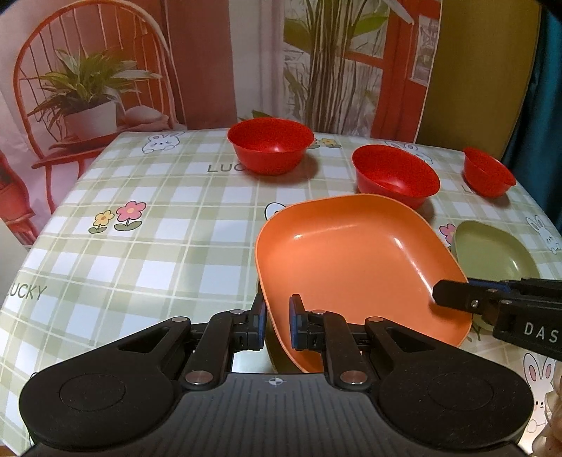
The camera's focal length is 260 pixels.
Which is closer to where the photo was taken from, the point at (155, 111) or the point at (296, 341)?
The point at (296, 341)

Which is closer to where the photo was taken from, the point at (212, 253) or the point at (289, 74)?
The point at (212, 253)

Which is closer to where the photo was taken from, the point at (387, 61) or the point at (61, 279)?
The point at (61, 279)

